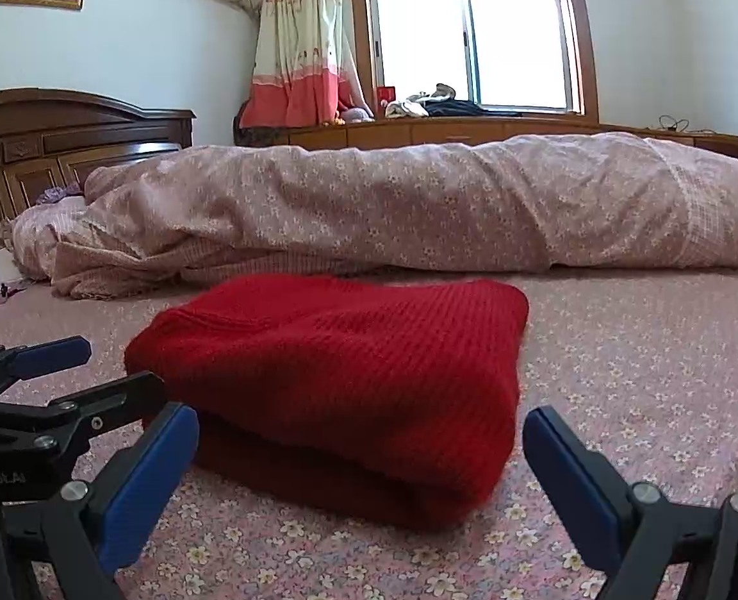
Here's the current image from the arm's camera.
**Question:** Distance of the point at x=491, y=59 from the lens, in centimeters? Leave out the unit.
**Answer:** 219.1

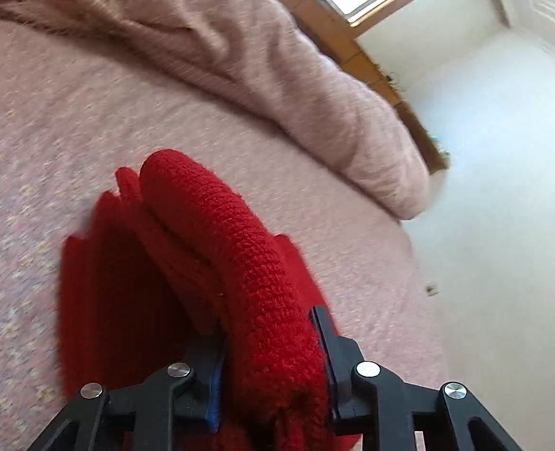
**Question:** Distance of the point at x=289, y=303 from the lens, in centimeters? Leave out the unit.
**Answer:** 9.2

